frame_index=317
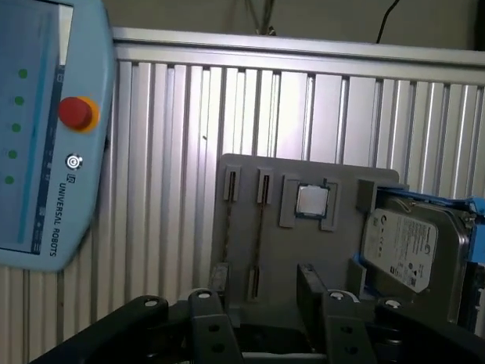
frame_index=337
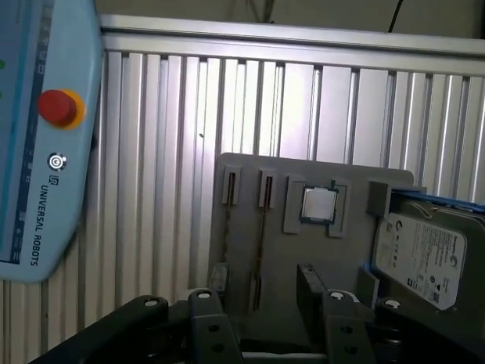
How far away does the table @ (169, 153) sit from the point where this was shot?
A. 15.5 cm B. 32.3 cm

B

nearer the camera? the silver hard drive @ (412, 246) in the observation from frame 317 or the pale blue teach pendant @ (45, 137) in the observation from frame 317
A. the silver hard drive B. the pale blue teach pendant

A

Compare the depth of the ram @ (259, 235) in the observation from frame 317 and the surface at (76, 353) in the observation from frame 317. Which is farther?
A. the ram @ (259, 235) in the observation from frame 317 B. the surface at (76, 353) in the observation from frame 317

A

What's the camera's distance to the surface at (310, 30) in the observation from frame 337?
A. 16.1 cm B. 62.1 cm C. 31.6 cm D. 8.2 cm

C

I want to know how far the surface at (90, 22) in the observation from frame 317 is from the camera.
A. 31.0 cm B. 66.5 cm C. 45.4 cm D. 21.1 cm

A

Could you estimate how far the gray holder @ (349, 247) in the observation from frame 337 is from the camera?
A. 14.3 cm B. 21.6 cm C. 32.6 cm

C

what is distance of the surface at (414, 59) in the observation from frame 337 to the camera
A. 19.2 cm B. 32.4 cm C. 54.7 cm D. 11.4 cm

B

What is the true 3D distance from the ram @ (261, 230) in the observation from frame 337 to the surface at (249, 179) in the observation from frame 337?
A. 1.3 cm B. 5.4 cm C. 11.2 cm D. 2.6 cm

B

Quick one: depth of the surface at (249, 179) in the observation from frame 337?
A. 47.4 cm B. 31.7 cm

B

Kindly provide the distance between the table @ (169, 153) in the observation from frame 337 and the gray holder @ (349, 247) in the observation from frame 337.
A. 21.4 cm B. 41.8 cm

A

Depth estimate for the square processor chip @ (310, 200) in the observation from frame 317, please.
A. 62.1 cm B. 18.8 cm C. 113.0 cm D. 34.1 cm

D

